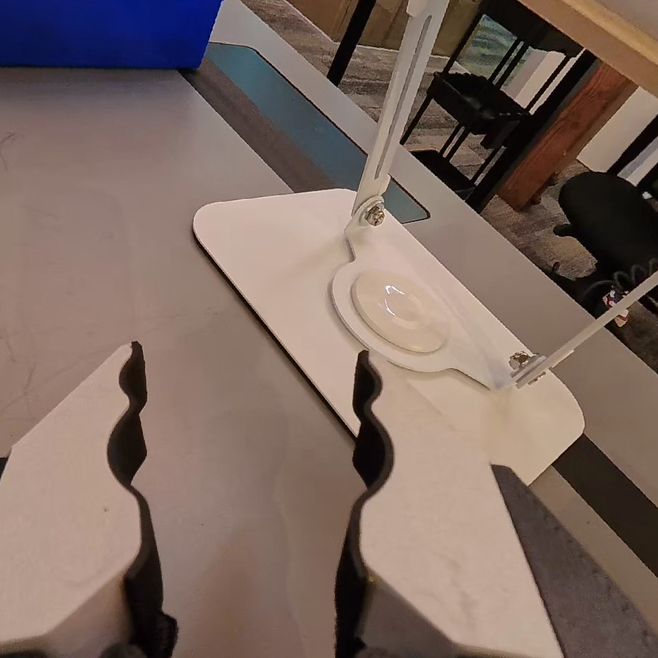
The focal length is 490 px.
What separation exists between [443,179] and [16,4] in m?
2.042

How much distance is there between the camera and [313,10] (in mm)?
3247

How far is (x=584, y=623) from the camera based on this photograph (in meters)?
0.066

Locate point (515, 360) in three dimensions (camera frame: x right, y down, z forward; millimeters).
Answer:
(98, 21, 288)

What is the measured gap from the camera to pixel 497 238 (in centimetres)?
45.5

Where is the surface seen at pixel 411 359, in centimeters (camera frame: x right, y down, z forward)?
(4.1, 2.0, 27.3)

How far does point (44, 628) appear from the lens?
52 mm

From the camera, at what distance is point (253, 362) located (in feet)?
0.756

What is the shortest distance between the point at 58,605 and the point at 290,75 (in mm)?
524

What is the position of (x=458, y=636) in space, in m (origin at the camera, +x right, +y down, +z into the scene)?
(0.016, 0.040, 0.061)

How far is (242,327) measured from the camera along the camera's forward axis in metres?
0.243

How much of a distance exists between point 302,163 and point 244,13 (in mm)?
283

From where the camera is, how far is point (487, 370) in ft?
0.980

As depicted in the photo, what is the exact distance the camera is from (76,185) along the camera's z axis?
259 mm

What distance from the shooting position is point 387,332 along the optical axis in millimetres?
274
